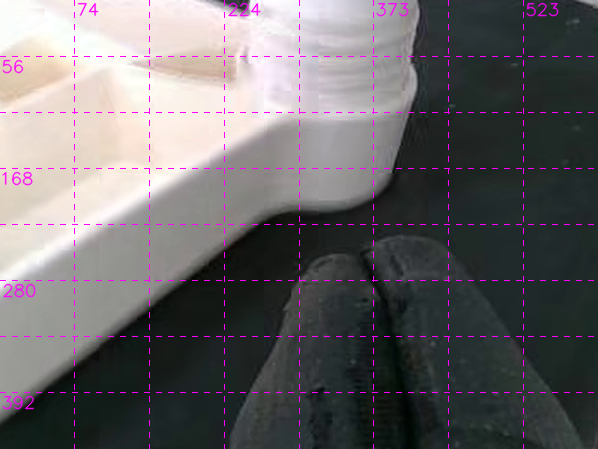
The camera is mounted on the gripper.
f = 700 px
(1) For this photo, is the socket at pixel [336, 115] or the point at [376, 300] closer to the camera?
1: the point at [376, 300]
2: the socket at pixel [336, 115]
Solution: 1
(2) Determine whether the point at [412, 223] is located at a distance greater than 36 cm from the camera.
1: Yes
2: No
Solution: 2
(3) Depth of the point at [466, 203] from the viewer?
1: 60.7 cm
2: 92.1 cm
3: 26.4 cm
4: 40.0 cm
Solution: 3
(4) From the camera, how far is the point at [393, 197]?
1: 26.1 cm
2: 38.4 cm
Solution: 1
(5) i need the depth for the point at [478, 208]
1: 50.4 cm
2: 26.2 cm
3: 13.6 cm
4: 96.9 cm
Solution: 2
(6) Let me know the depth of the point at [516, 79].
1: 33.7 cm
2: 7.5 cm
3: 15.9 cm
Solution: 1
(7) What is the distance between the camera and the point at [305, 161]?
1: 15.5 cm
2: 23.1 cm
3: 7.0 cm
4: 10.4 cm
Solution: 2
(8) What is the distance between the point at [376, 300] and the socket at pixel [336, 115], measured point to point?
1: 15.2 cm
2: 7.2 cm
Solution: 1
